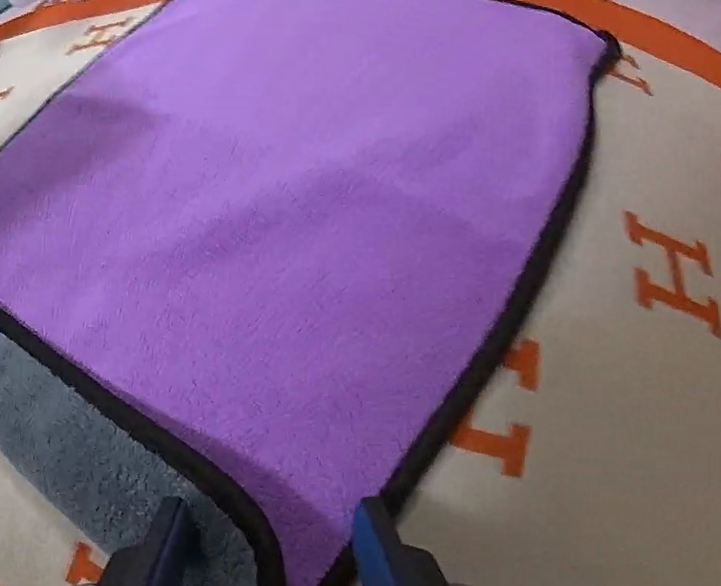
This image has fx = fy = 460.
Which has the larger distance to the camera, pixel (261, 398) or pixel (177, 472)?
pixel (261, 398)

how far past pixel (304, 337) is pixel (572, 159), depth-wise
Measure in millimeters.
30 millimetres

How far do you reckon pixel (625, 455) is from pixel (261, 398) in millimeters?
122 millimetres

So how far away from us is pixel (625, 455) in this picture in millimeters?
128 millimetres

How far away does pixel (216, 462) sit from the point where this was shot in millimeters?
127 millimetres

